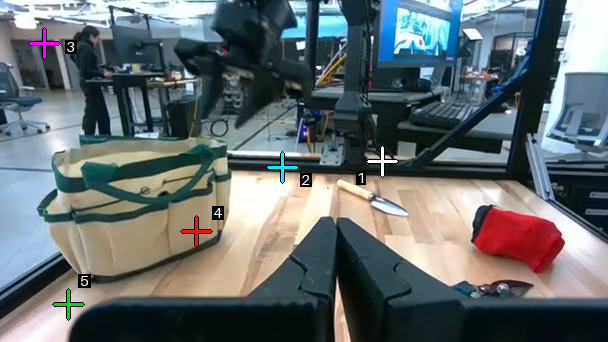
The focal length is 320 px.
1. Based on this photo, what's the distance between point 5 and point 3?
530.0 cm.
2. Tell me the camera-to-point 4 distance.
40.4 cm.
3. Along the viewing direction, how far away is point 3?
420.8 cm.
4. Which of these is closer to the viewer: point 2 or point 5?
Point 5.
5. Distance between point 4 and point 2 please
33.1 cm.
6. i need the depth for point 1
73.7 cm.
